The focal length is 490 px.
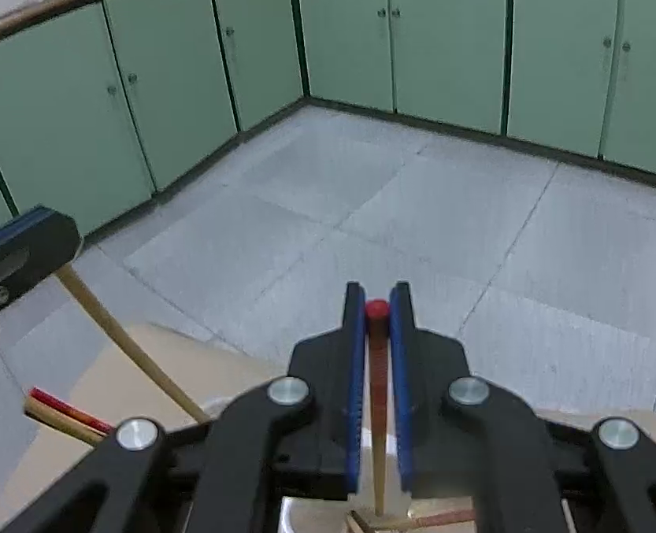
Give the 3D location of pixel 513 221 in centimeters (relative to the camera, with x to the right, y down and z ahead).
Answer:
(54.8, -12.3, 135.3)

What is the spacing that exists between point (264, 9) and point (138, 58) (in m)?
0.618

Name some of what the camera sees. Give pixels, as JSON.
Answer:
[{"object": "red-topped chopstick", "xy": [376, 397]}]

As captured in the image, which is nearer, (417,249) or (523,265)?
(523,265)

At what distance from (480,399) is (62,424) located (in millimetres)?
216

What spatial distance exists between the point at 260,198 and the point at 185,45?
1.946 feet

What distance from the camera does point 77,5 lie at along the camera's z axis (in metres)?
1.115

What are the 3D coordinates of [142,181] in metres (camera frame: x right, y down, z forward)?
(-0.639, -0.269, 1.556)

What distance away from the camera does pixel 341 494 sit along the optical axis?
7.7 centimetres

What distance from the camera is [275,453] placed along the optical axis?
0.254ft

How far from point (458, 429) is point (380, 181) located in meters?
1.558

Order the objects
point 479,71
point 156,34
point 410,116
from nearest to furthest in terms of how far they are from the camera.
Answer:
point 156,34 < point 479,71 < point 410,116

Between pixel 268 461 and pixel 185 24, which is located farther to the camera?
pixel 185 24

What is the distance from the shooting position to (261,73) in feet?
6.002

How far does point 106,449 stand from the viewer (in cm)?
7.2

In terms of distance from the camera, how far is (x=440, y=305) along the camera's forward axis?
1163 millimetres

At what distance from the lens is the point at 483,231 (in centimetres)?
133.9

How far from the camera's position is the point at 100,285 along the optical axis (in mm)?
1366
